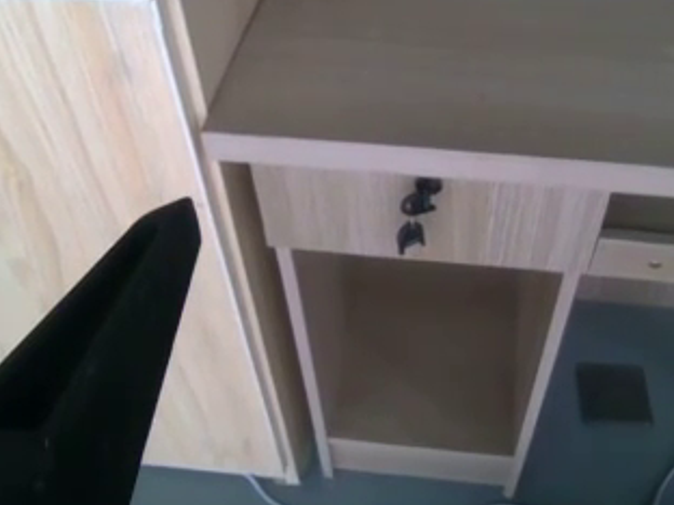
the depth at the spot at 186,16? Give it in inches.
Roughly 19.9 in.
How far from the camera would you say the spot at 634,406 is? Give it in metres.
Roughly 1.105 m.
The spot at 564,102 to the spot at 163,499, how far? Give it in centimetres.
Roughly 84.3 cm.
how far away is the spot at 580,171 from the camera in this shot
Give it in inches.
Roughly 20.4 in.
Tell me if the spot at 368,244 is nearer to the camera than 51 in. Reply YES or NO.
YES.
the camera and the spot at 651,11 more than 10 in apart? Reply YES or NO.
YES.
